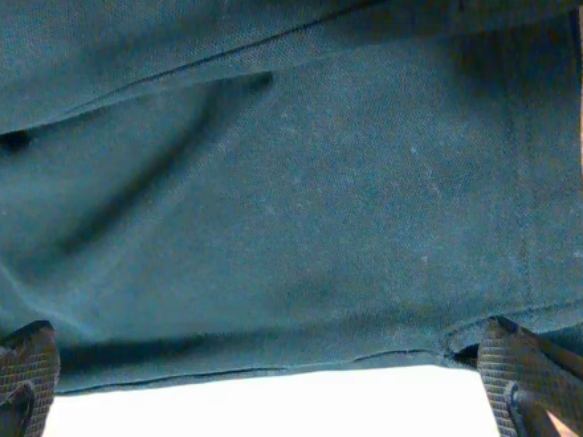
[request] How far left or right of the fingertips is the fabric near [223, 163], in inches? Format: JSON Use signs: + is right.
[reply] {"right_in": -0.6}
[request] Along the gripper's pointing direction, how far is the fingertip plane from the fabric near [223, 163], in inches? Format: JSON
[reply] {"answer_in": 3.1}
